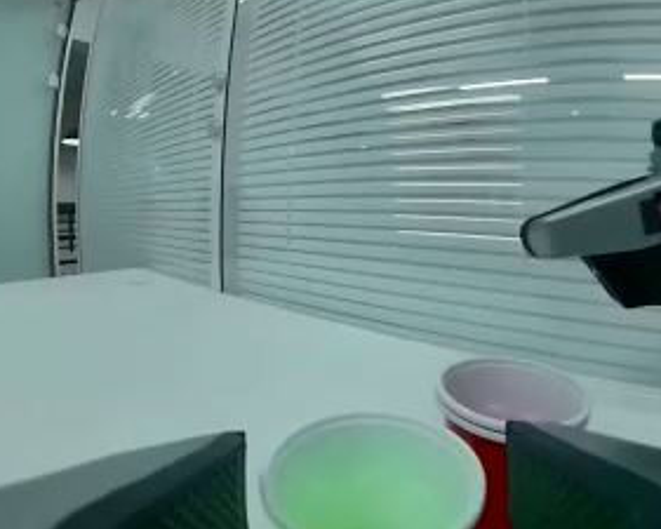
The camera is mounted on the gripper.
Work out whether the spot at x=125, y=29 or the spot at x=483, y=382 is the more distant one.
The more distant is the spot at x=125, y=29.

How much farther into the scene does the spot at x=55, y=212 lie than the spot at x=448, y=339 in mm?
Roughly 1543 millimetres farther from the camera.

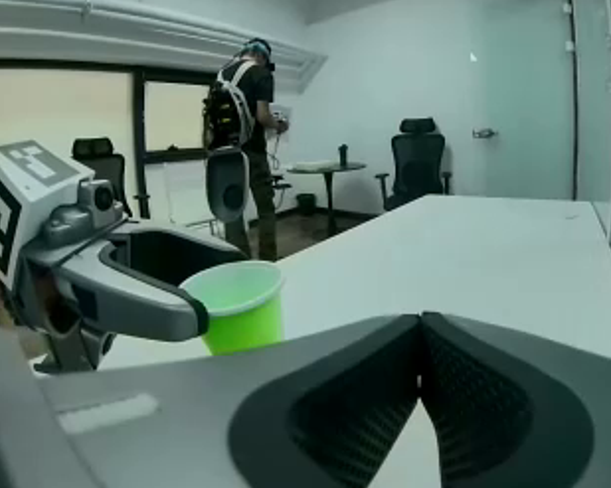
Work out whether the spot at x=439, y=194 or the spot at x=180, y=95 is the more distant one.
The more distant is the spot at x=180, y=95.

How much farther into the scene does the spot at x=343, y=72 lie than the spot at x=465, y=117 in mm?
Roughly 934 millimetres farther from the camera.

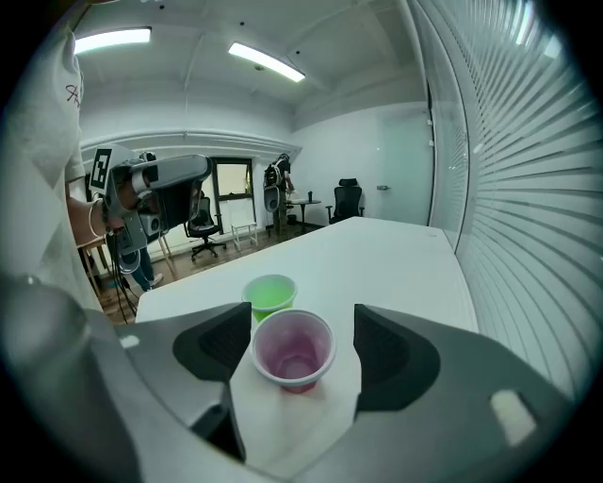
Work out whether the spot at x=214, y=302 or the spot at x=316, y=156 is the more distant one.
The more distant is the spot at x=316, y=156.

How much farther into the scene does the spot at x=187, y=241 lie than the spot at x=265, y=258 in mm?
Roughly 2031 millimetres farther from the camera.

